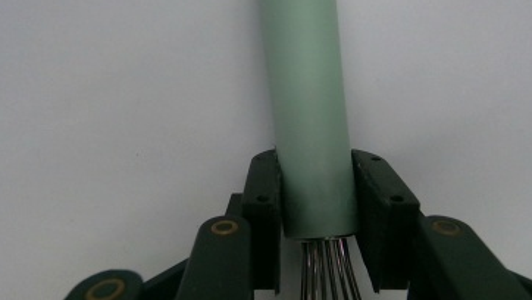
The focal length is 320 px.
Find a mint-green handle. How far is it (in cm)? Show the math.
Pixel: (299, 3)
Edges: (273, 112), (345, 105)
Size in the image = √((345 − 273)² + (112 − 105)²) = 72 px
Actual size ≈ 2.0 cm
Distance from the camera = focal length × actual size ÷ size in the image = 320 × 2.0 ÷ 72 = 8.9 cm
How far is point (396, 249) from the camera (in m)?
0.074
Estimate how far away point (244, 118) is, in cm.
11.0
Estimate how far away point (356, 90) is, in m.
0.114
